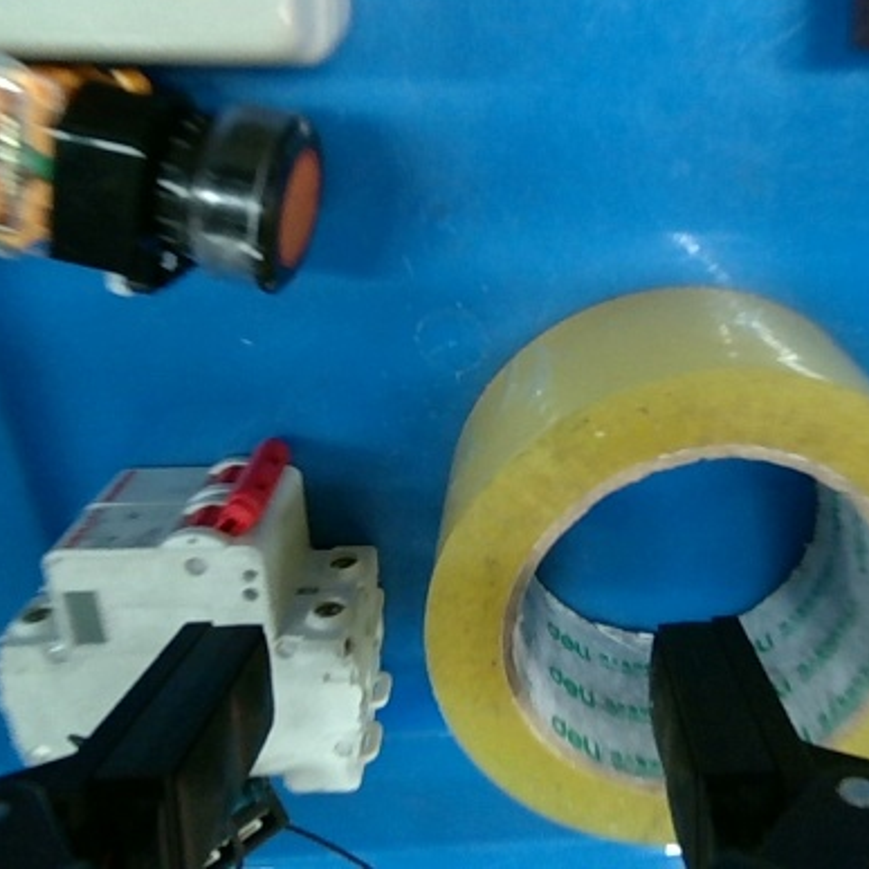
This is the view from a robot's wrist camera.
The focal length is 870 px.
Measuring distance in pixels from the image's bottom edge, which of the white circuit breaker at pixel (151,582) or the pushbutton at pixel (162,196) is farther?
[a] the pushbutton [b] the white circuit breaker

a

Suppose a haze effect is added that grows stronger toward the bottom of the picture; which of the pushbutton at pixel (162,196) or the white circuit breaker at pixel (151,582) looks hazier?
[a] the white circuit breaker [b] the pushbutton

a

